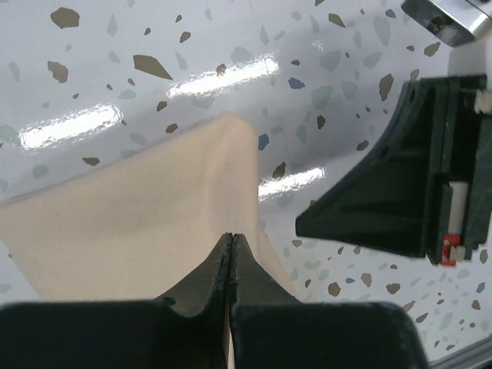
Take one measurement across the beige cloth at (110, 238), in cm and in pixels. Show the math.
Physical size: about 21.6 cm
Edges: (15, 261), (256, 204)
Size in pixels = sqrt((256 - 15)^2 + (261 - 204)^2) = 248 px
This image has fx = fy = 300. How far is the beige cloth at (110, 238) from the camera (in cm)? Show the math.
Depth = focal length * physical size / size in pixels = 300 * 21.6 / 248 = 26.1 cm
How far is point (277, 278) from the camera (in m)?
0.311
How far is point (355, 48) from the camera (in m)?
0.272
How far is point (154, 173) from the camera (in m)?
0.259
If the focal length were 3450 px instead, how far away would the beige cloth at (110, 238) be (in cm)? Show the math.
Depth = focal length * physical size / size in pixels = 3450 * 21.6 / 248 = 300.5 cm
